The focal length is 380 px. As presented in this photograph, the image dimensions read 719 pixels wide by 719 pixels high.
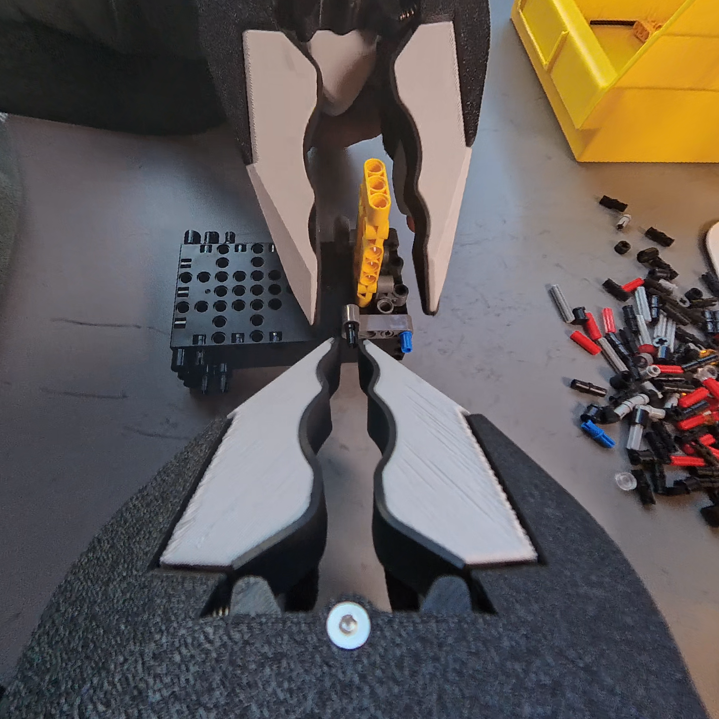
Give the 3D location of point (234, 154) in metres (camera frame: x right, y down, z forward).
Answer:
(-0.080, -0.129, 0.248)

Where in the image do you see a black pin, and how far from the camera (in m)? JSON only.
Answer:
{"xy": [349, 326], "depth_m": 0.154}

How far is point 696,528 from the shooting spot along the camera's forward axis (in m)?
0.170

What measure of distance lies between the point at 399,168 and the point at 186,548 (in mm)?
173

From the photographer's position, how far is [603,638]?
5.2 cm

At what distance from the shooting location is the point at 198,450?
0.083m

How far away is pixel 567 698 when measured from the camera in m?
0.043

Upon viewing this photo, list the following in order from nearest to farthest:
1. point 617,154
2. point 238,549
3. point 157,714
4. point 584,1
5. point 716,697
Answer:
1. point 157,714
2. point 238,549
3. point 716,697
4. point 617,154
5. point 584,1

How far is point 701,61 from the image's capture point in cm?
21.7

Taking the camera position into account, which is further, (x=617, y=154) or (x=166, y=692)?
(x=617, y=154)

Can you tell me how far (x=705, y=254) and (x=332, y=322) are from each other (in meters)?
0.249

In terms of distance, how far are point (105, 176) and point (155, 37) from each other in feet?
0.301

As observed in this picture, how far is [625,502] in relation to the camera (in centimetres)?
17.2

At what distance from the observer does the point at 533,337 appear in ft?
0.682

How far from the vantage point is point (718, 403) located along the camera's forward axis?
0.195 metres

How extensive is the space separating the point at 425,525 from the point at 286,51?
0.157m

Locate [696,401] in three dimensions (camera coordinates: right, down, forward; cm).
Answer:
(16.8, 2.2, 19.2)

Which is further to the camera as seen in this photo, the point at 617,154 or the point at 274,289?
the point at 617,154
